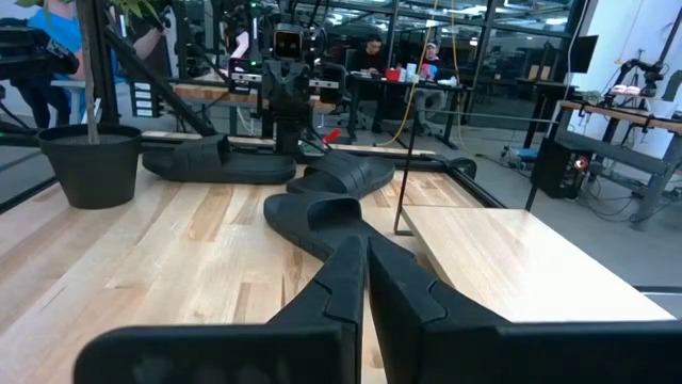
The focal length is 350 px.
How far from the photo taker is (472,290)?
0.327 meters

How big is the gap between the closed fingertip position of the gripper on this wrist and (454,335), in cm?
6.2

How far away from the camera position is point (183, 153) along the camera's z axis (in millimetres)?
592

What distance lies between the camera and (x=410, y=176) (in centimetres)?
75.4

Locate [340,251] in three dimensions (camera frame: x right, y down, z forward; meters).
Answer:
(0.000, 0.016, 0.093)

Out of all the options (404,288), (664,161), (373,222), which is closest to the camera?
(404,288)

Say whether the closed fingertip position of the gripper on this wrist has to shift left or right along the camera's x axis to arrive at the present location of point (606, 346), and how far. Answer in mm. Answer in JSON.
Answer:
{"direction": "right", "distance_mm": 17}

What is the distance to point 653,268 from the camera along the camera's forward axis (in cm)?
219.5

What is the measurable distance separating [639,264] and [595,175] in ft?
4.236

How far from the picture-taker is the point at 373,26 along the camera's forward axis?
4207 mm

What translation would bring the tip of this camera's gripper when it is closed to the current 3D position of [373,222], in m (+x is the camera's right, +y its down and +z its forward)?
(0.043, 0.032, 0.422)

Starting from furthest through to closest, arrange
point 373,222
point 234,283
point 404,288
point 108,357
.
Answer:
1. point 373,222
2. point 234,283
3. point 404,288
4. point 108,357

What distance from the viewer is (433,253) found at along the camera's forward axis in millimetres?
381

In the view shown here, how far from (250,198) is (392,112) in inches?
166.50

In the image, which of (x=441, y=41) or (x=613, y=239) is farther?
(x=441, y=41)

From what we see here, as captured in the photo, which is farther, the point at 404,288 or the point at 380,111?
the point at 380,111

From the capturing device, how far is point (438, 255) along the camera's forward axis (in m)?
0.377

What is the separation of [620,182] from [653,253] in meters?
0.763

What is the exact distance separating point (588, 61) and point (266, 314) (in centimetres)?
432.9

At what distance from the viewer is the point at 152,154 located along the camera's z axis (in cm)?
60.3

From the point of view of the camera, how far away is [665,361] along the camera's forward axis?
0.115ft

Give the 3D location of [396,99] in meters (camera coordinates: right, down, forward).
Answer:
(0.759, -1.167, 4.519)

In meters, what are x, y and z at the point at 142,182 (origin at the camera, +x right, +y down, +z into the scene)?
(-0.328, -0.011, 0.577)

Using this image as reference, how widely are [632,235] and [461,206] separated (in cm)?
284.6

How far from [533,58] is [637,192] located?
1.858 metres

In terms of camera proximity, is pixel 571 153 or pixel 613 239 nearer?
pixel 613 239

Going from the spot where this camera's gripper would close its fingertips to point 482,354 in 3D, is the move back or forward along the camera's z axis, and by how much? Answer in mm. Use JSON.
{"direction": "back", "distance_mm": 70}
